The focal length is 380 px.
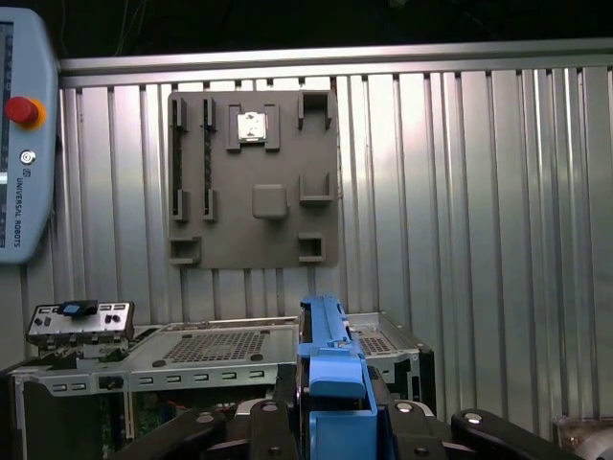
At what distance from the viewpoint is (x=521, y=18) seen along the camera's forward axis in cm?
133.7

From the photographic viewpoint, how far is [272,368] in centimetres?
30.1

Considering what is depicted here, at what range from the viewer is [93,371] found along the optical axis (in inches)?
11.91

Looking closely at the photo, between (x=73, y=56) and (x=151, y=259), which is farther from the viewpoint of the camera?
(x=73, y=56)

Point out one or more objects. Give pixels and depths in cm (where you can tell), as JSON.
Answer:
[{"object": "grey fixture plate", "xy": [255, 182]}, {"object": "pendant", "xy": [19, 133], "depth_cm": 43.2}]

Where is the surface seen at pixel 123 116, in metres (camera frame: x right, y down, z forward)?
(-0.230, -0.149, 0.471)

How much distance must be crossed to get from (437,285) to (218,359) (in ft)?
0.961

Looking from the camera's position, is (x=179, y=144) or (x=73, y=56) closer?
(x=179, y=144)

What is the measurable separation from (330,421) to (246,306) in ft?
1.223

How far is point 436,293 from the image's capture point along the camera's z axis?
481mm

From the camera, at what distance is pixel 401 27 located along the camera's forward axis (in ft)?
4.351

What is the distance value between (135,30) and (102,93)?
105.2 centimetres

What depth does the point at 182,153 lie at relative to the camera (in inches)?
18.16

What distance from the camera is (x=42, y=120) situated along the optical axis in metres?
0.433

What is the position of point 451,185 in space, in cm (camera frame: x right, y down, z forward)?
(18.5, -6.3, 48.2)

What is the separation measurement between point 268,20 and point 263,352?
1302 millimetres

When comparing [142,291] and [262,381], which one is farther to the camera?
[142,291]

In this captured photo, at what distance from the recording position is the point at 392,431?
9.8cm
